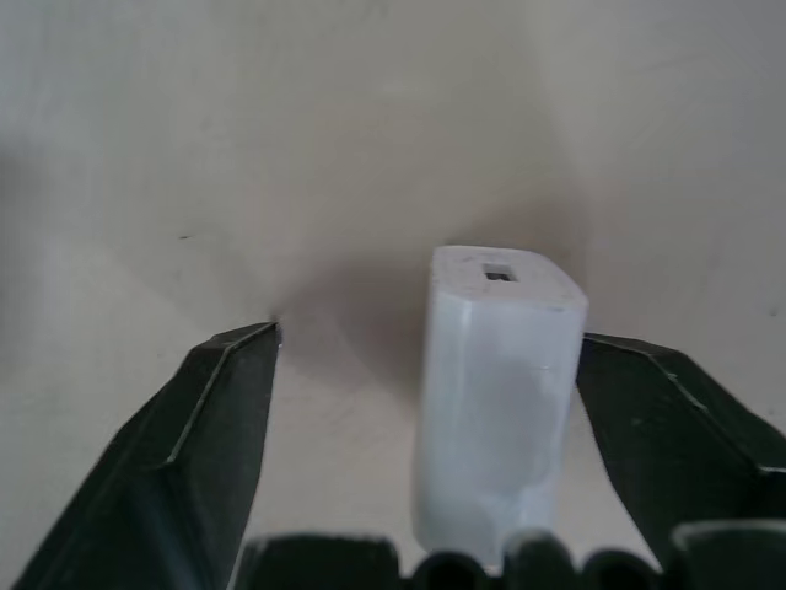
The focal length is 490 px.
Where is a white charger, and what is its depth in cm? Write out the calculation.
Position in the image: (506, 312)
Endpoints: (423, 400), (566, 413)
Apparent size = √((566 − 423)² + (413 − 400)²) = 144 px
Physical size ≈ 2.4 cm
Distance = focal length × physical size / apparent size = 490 × 2.4 / 144 = 8.2 cm
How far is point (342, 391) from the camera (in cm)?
11.2
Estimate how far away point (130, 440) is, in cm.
6.1
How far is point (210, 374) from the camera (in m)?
0.07
